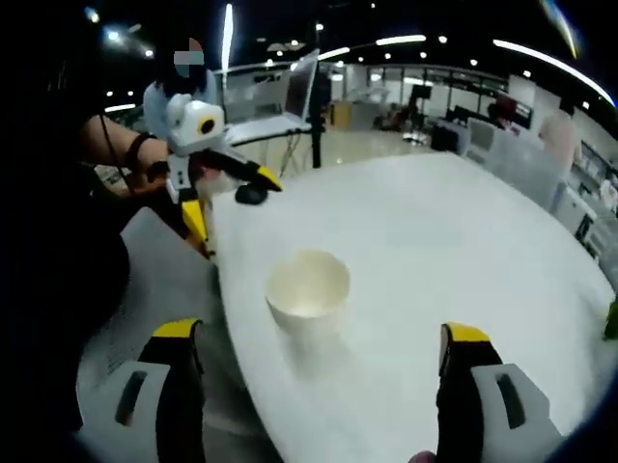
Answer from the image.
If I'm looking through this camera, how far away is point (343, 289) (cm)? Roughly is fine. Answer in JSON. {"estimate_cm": 16}
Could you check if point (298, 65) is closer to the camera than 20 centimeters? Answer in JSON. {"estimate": false}
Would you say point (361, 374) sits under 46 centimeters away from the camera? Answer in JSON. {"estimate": true}
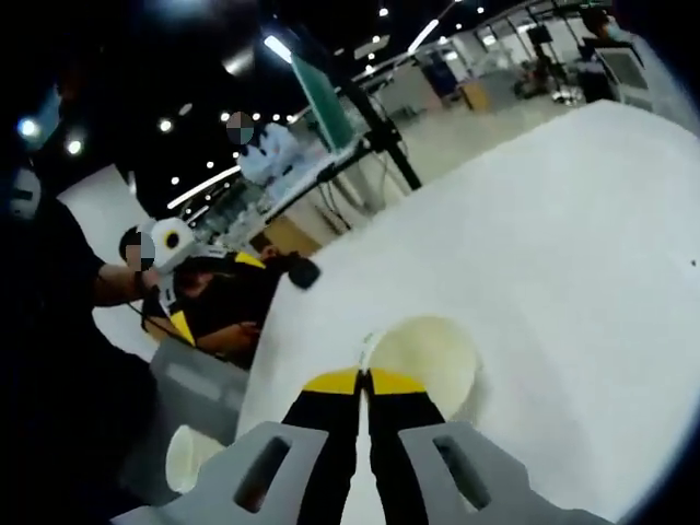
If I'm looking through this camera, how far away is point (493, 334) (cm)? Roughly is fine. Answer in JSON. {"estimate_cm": 17}
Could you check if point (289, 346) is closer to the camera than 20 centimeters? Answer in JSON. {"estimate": false}
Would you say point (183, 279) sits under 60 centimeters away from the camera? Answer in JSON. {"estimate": true}
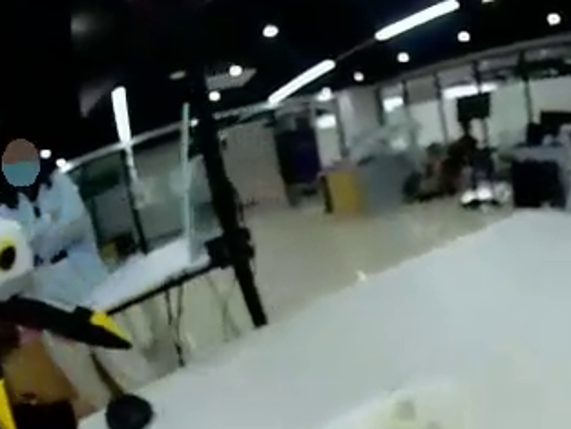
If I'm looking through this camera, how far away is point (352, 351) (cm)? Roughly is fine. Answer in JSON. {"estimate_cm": 49}
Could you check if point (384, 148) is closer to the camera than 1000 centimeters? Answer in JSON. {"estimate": true}
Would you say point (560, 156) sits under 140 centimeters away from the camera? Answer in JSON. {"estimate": false}
